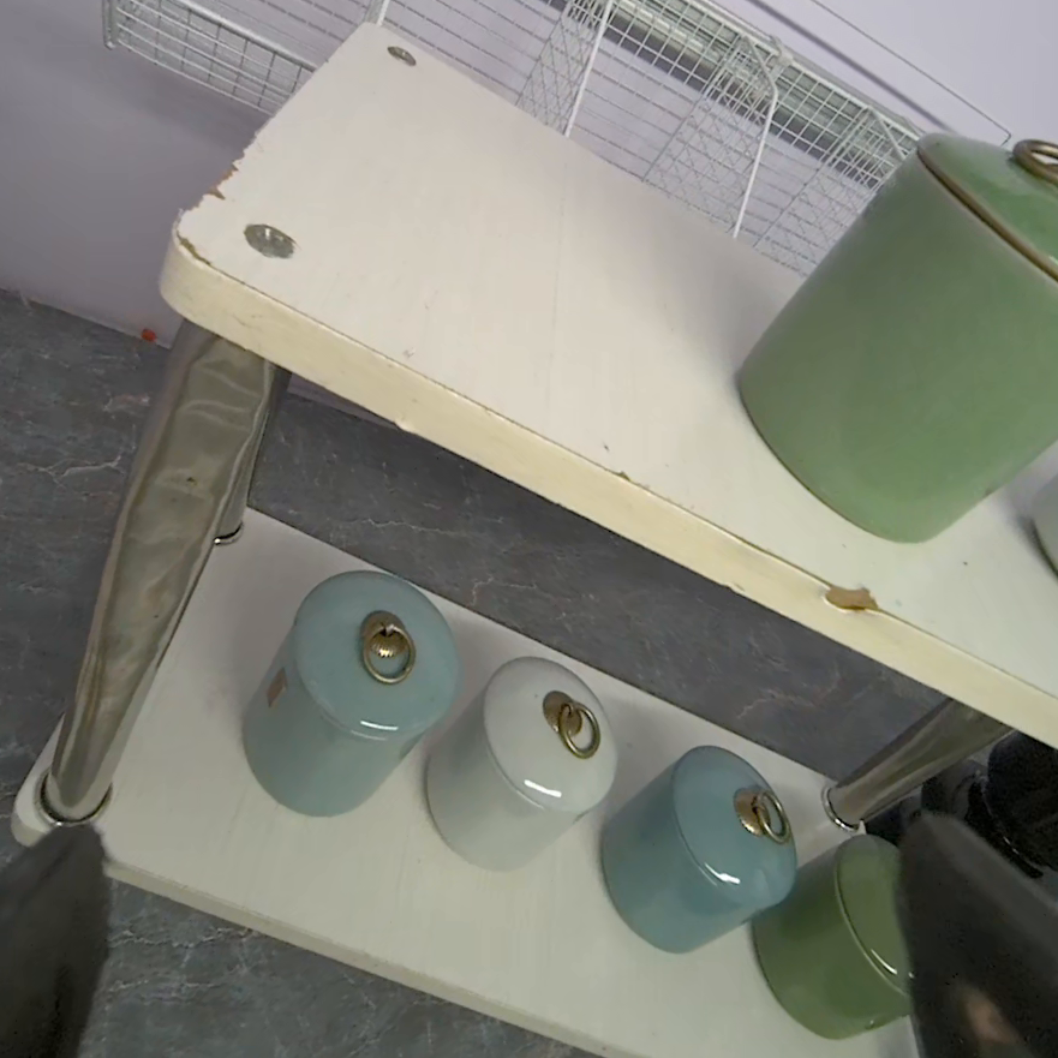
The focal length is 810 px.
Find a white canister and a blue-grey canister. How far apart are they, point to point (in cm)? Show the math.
White canister: at (526, 757), depth ≈ 37.7 cm
Blue-grey canister: at (358, 686), depth ≈ 35.2 cm
Gap across the image ≈ 8.4 cm
Depth gap = 37.7 − 35.2 = 2.5 cm
Total distance = √(gap across the image² + depth gap²) = √(8.4² + 2.5²) = 8.8 cm
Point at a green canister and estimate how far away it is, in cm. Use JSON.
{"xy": [982, 311], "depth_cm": 19.9}
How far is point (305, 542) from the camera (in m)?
0.503
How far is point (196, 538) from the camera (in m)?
0.251
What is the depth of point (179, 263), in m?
0.177
